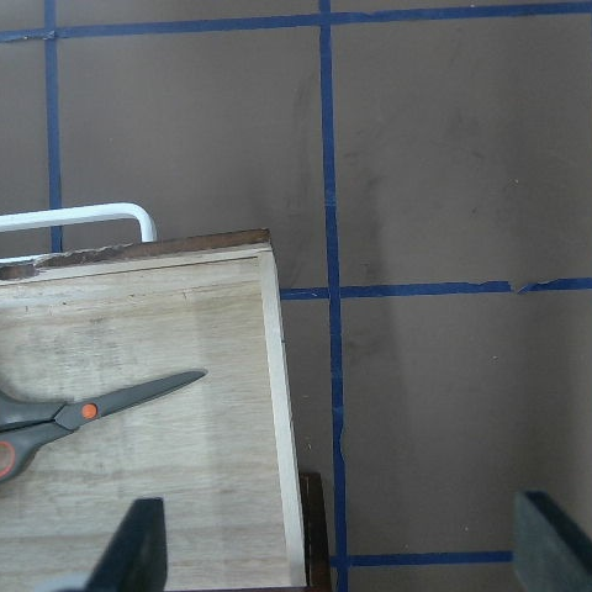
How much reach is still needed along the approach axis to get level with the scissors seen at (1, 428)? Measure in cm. 22.4 centimetres
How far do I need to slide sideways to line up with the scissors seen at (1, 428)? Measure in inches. left: 8.3 inches
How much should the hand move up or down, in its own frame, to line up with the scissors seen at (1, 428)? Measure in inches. down: 2.1 inches
